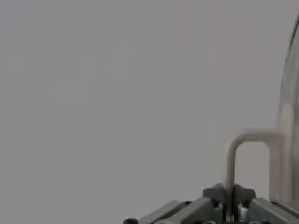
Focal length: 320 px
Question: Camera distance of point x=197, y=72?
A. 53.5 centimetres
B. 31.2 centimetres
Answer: A

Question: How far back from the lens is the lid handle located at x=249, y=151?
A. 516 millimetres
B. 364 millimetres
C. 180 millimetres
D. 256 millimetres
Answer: A

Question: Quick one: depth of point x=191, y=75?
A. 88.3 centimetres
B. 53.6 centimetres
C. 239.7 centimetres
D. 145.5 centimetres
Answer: B

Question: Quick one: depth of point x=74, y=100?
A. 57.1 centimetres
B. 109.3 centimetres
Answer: A

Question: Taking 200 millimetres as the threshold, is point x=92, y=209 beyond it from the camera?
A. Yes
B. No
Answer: A

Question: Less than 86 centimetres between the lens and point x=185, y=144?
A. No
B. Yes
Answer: B

